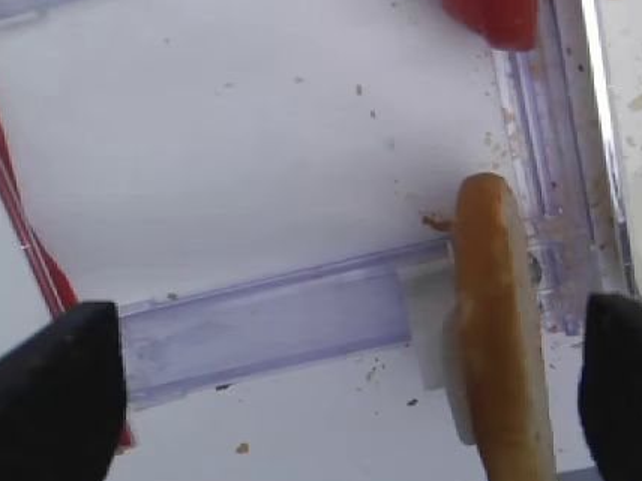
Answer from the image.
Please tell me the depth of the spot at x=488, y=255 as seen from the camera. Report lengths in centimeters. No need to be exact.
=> 17 cm.
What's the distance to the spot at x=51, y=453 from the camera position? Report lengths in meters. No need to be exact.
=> 0.10 m.
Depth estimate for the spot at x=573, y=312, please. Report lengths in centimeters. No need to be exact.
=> 25 cm.
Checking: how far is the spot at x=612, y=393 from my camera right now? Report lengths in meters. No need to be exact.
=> 0.11 m.
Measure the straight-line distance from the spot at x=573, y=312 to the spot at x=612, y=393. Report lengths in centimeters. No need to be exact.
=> 15 cm.
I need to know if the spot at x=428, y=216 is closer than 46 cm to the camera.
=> Yes.
